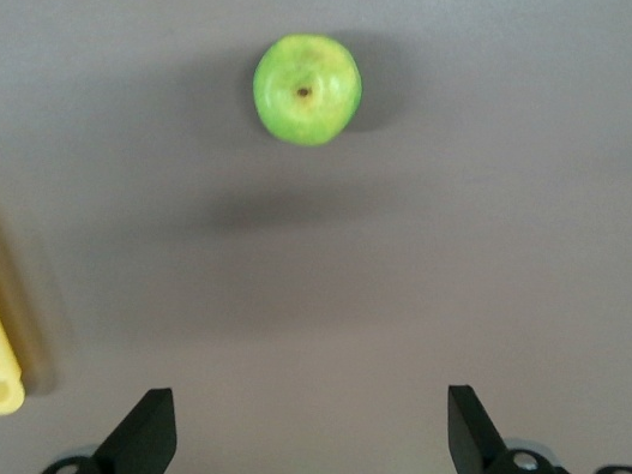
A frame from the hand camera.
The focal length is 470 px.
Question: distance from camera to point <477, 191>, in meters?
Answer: roughly 0.404 meters

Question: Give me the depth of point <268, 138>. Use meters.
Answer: roughly 0.405 meters

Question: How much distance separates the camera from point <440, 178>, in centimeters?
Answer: roughly 40.3 centimeters

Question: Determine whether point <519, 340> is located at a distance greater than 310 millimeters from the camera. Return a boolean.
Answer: true

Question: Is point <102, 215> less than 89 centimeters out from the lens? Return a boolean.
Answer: true

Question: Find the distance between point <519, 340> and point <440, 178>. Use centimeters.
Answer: roughly 19.8 centimeters

